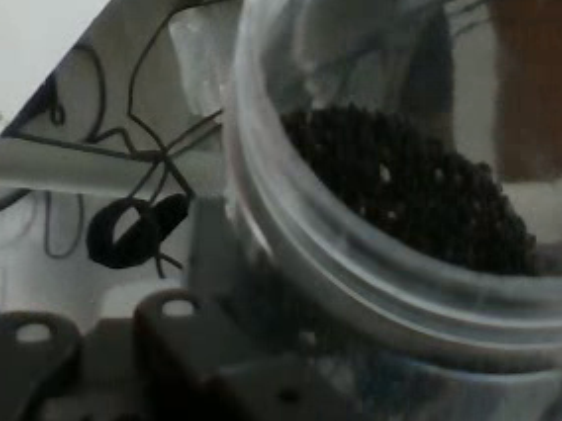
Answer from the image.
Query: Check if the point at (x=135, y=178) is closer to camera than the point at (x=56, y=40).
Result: no
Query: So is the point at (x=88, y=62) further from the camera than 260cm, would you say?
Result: no
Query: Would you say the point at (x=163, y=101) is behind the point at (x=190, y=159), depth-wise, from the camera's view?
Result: yes
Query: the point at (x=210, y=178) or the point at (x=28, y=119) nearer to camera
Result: the point at (x=210, y=178)
